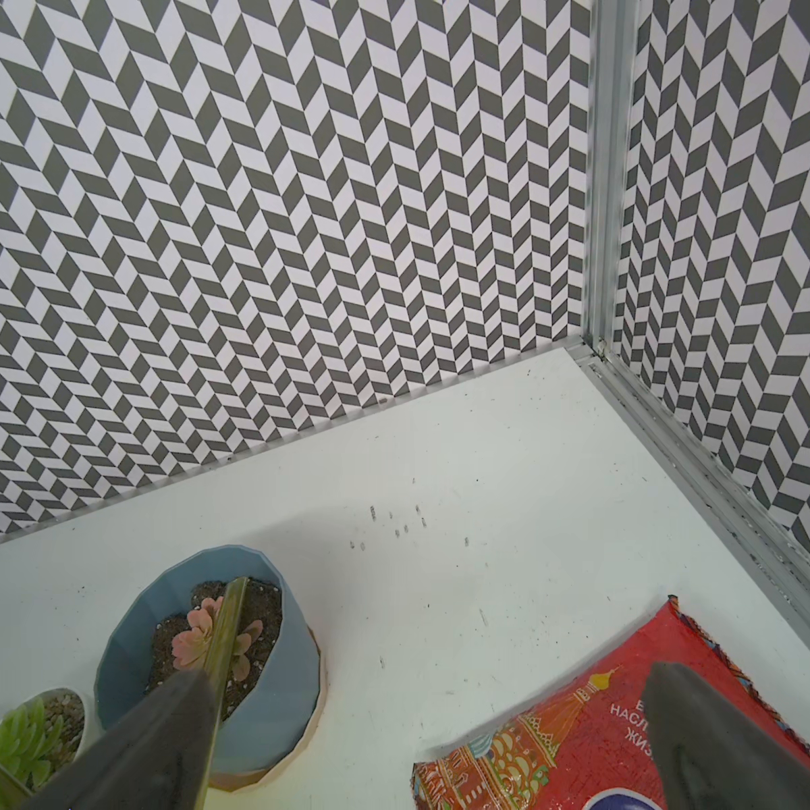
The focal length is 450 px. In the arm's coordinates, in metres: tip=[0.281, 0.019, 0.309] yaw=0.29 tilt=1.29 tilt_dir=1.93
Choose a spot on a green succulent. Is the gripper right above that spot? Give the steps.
Green succulent: pixel (22, 740)
Going straight down, the gripper lands: below the image
Offset right in the image ≈ -0.313 m
Offset up in the image ≈ 0.050 m
Image right, in the arm's axes = (cos(yaw), sin(yaw)) = (cos(0.29), sin(0.29)) = (0.958, 0.286)
Image up, in the arm's axes = (-sin(yaw), cos(yaw)) = (-0.286, 0.958)
Move = offset right * image right + offset up * image up = -0.313 * (0.958, 0.286) + 0.050 * (-0.286, 0.958) = (-0.314, -0.042) m
Target = tip + move = (0.281, 0.019) + (-0.314, -0.042) = (-0.033, -0.023) m
Distance to move = sqrt((-0.314)^2 + (-0.042)^2) = 0.317 m
Lined up (within 0.02 m)? 0.317 >= 0.02, so no
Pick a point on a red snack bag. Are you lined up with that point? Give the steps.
Red snack bag: pixel (566, 757)
Going straight down, the gripper lands: below the image
Offset right in the image ≈ 0.050 m
Offset up in the image ≈ 0.041 m
Image right, in the arm's axes = (cos(yaw), sin(yaw)) = (cos(0.29), sin(0.29)) = (0.958, 0.286)
Image up, in the arm's axes = (-sin(yaw), cos(yaw)) = (-0.286, 0.958)
Move = offset right * image right + offset up * image up = 0.050 * (0.958, 0.286) + 0.041 * (-0.286, 0.958) = (0.036, 0.054) m
Target = tip + move = (0.281, 0.019) + (0.036, 0.054) = (0.317, 0.073) m
Distance to move = sqrt(0.036^2 + 0.054^2) = 0.065 m
Lined up (within 0.02 m)? 0.065 >= 0.02, so no
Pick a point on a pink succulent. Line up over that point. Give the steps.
Pink succulent: pixel (193, 639)
Going straight down, the gripper lands: below the image
Offset right in the image ≈ -0.184 m
Offset up in the image ≈ 0.094 m
Image right, in the arm's axes = (cos(yaw), sin(yaw)) = (cos(0.29), sin(0.29)) = (0.958, 0.286)
Image up, in the arm's axes = (-sin(yaw), cos(yaw)) = (-0.286, 0.958)
Move = offset right * image right + offset up * image up = -0.184 * (0.958, 0.286) + 0.094 * (-0.286, 0.958) = (-0.203, 0.037) m
Target = tip + move = (0.281, 0.019) + (-0.203, 0.037) = (0.078, 0.056) m
Distance to move = sqrt((-0.203)^2 + 0.037^2) = 0.206 m
Lined up before the move (within 0.02 m)? 0.206 >= 0.02, so no
